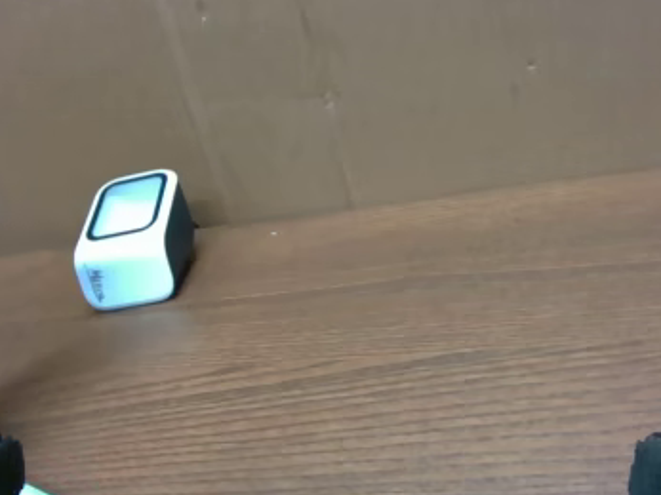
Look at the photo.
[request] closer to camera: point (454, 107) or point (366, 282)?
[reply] point (366, 282)
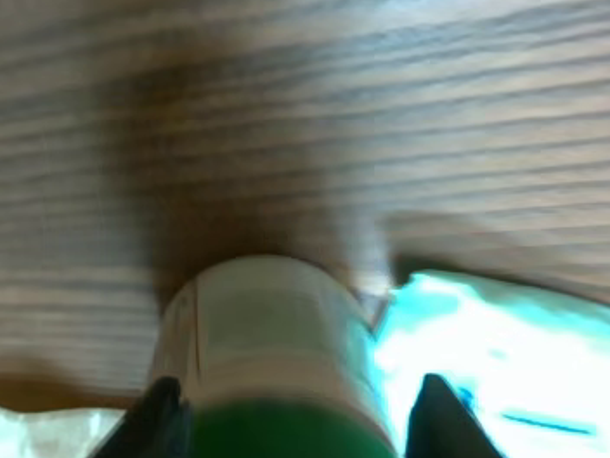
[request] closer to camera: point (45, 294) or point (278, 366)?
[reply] point (278, 366)
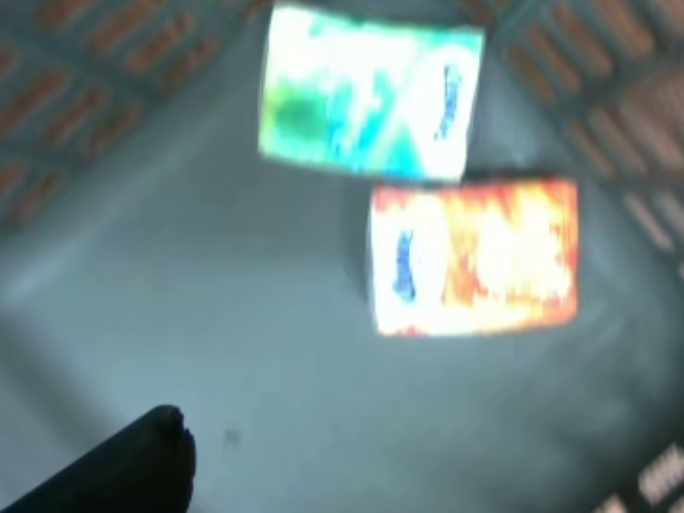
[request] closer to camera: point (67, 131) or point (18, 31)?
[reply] point (18, 31)
